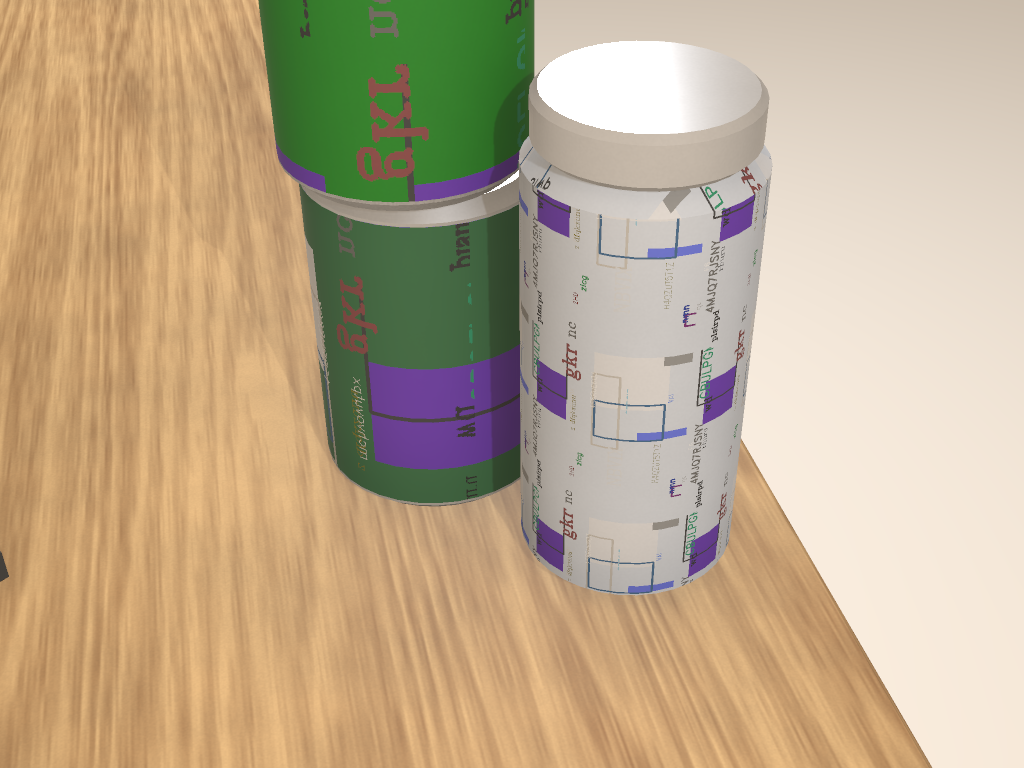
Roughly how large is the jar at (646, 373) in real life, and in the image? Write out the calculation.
Physical size ≈ 15.6 cm
Endpoints: (646, 41), (646, 593)
Size in pixels = 593 - 41 = 552 px
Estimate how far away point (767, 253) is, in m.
2.060
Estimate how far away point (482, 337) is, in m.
0.402
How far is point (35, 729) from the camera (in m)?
0.369
